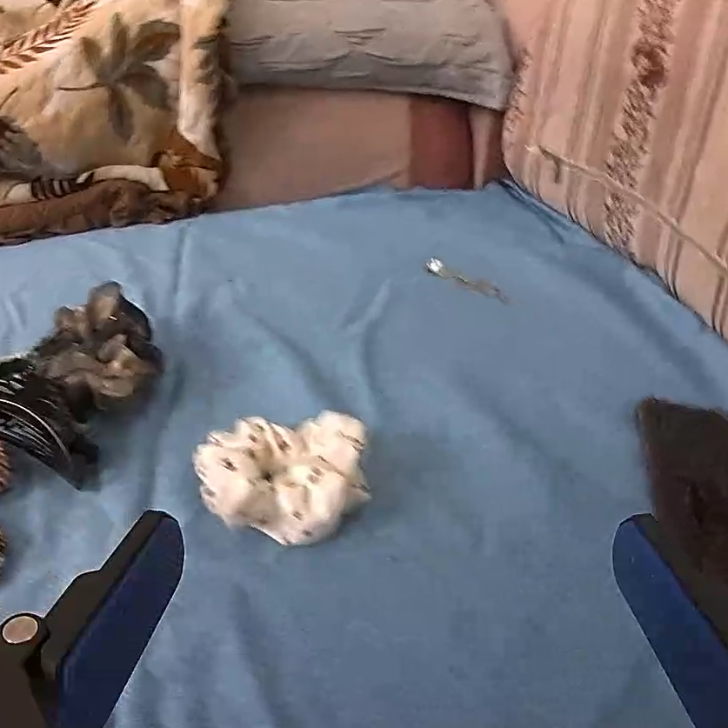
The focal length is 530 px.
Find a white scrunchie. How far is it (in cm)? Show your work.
Position in the image: (283, 482)
Endpoints: (201, 487), (363, 474)
Span in the image = sqrt((363 - 201)^2 + (487 - 474)^2) = 163 px
Physical span: about 7.8 cm
Depth = focal length * physical span / span in the image = 530 * 7.8 / 163 = 25.4 cm
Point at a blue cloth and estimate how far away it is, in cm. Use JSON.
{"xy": [385, 705], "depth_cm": 18.0}
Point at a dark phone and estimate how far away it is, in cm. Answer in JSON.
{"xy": [709, 497], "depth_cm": 26.3}
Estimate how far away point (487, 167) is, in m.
0.74
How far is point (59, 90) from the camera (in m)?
0.46
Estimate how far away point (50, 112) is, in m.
0.46
